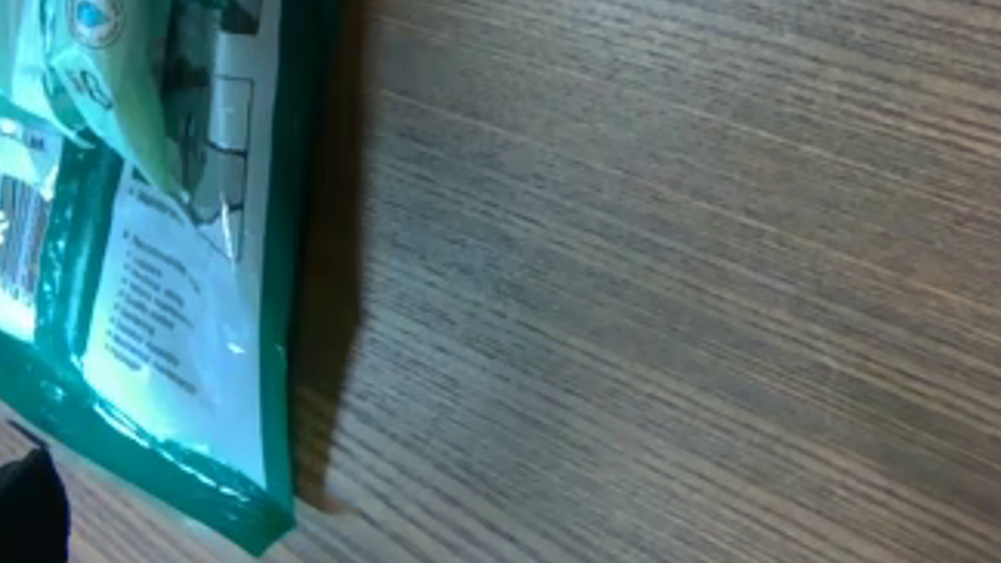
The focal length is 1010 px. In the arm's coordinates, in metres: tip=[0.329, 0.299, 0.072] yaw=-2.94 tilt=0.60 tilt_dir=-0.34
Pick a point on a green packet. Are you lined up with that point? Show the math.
Green packet: pixel (109, 286)
Going straight down, the gripper lands at: (805, 299)
Gap right in the picture ≈ -0.168 m
Gap up in the picture ≈ -0.021 m
Picture right, in the arm's axes = (cos(yaw), sin(yaw)) = (cos(-2.94), sin(-2.94)) = (-0.980, -0.200)
Picture up, in the arm's axes = (-sin(yaw), cos(yaw)) = (0.200, -0.980)
Move = gap right × picture right + gap up × picture up = -0.168 × (-0.980, -0.200) + (-0.021) × (0.200, -0.980) = (0.160, 0.054) m
Goal = tip + move = (0.329, 0.299) + (0.160, 0.054) = (0.489, 0.353) m
Length of the move = √(0.160² + 0.054²) = 0.169 m
Lined up (within 0.02 m)? 0.169 ≥ 0.02, so no
